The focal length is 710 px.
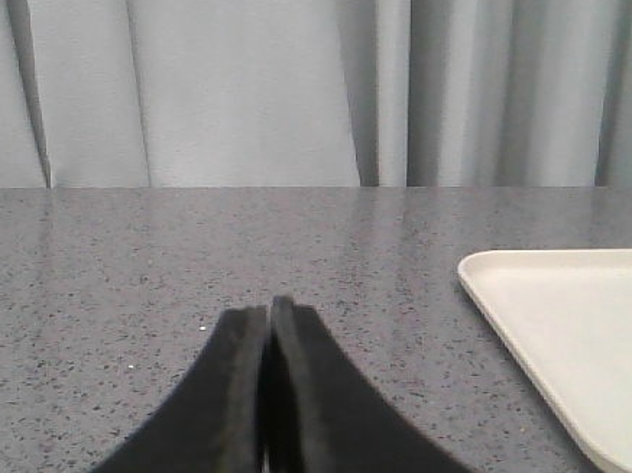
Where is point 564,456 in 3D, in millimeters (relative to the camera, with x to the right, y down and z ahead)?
(94, 83, 285)

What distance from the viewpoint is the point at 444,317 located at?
1.299 ft

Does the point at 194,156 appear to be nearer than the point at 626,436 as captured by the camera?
No

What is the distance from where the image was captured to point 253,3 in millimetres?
584

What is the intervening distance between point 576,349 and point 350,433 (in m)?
0.31

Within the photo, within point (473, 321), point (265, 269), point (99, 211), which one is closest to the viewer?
point (473, 321)

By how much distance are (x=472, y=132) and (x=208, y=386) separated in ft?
1.96

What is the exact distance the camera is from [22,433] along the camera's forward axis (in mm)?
286

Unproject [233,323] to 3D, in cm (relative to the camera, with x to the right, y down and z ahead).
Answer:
(-1.2, 1.3, 10.5)

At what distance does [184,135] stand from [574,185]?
1.168ft

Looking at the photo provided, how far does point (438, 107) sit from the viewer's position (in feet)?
2.12

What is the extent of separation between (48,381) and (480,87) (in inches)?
18.18

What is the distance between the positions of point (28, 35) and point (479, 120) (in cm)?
40.3

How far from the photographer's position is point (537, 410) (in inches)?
12.37

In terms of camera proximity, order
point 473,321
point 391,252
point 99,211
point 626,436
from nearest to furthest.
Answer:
point 626,436 → point 473,321 → point 391,252 → point 99,211

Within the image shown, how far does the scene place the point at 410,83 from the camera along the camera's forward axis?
0.64 m

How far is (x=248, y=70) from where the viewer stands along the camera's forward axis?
1.976 ft

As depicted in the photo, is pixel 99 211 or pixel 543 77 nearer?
pixel 99 211

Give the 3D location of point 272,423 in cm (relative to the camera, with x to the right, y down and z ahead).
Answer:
(-0.6, 2.6, 10.1)

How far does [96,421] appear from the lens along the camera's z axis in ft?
0.97

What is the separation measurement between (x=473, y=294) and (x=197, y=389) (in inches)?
12.97

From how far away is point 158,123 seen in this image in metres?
0.61

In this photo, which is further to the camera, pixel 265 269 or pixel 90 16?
pixel 90 16
